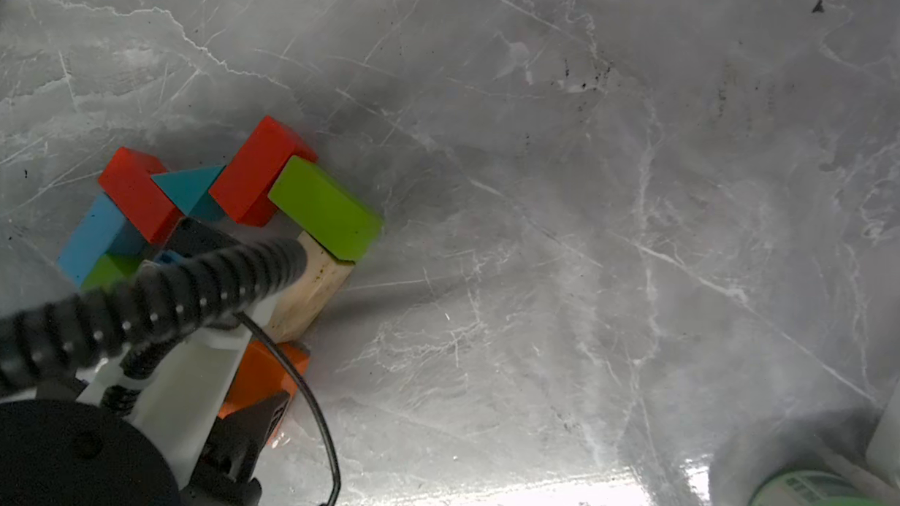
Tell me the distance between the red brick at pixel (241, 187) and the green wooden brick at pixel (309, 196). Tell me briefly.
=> Around 4.7 centimetres.
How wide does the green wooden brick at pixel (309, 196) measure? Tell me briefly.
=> 3.2 centimetres
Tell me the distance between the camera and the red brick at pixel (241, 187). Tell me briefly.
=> Roughly 30.2 centimetres from the viewpoint.
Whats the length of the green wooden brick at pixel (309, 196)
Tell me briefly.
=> 6.6 centimetres.
